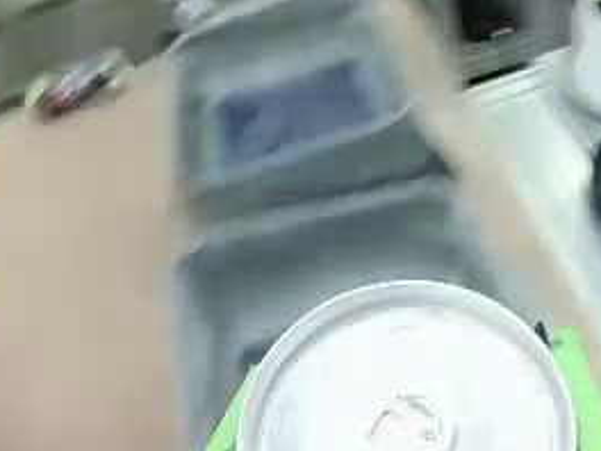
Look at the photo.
measured depth of point [570, 185]: 865 mm.
sensor-to-point [180, 128] distance: 782 mm.
distant one of point [58, 331], point [299, 58]: Point [299, 58].
